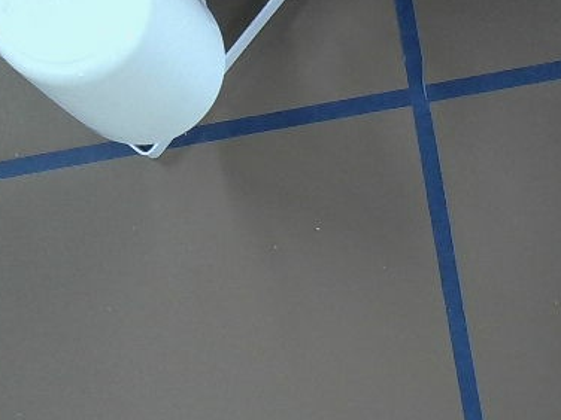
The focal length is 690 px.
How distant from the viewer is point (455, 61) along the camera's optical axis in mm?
376

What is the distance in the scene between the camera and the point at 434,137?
1.230ft

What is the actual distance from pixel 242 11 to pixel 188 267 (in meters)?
0.144

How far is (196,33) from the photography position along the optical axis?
10.87 inches

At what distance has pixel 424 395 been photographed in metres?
0.368

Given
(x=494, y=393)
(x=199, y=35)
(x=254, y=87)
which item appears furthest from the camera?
(x=254, y=87)

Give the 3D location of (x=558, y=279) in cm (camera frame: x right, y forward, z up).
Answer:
(15.0, 36.2, -3.7)

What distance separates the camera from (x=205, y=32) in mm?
286

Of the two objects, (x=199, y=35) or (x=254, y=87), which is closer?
(x=199, y=35)

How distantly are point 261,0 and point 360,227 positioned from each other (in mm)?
135

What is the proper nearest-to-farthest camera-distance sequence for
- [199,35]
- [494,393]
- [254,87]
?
[199,35] → [494,393] → [254,87]

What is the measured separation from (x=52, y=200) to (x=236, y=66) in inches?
5.01

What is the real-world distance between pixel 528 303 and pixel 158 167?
21.6cm

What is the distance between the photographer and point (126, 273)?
394mm

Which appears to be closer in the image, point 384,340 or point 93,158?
point 384,340

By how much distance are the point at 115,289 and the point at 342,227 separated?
13.1 cm

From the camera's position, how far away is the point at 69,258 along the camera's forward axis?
39.9cm

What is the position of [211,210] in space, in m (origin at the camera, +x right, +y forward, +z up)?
(-0.038, 0.389, -0.001)

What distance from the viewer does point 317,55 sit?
386mm

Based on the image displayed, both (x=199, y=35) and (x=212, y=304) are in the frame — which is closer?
(x=199, y=35)

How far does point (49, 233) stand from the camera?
0.401 meters

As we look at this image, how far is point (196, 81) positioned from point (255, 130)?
0.343ft

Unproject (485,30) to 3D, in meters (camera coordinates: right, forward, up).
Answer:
(0.111, 0.374, 0.097)
